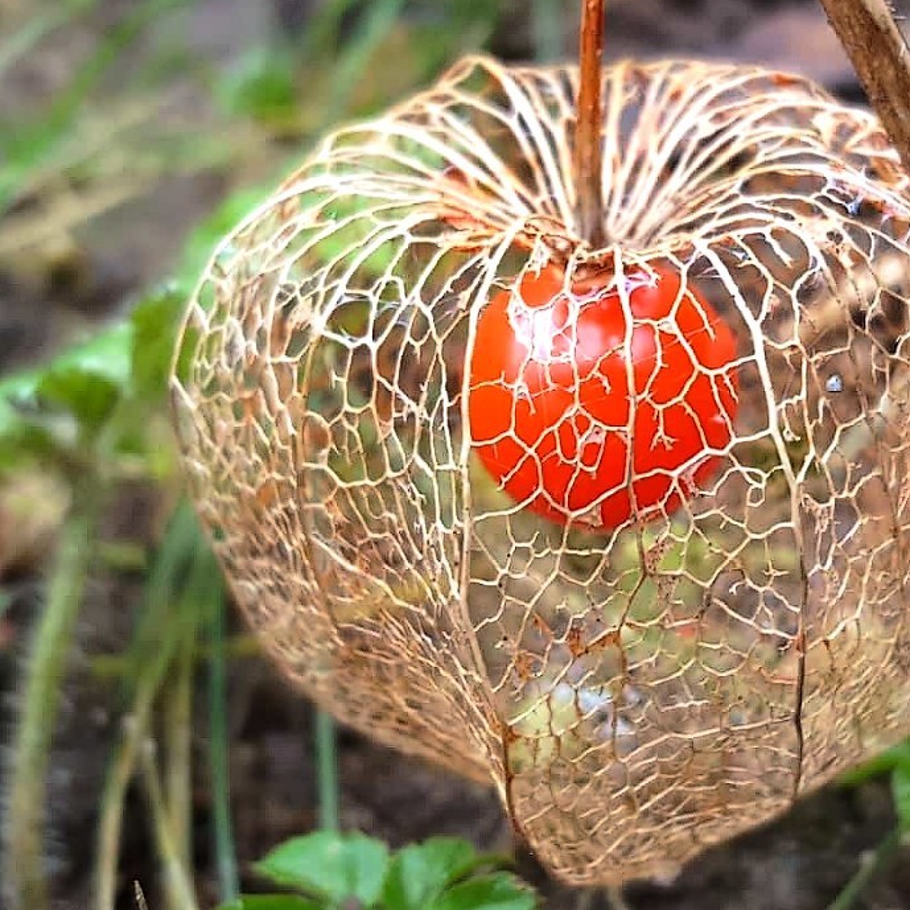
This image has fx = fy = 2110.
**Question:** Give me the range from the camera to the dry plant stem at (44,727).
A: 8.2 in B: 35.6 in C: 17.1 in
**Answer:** A

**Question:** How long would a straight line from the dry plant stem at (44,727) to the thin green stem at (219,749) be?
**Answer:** 0.7 in.

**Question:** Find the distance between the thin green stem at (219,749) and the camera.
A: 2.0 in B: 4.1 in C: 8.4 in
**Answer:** C

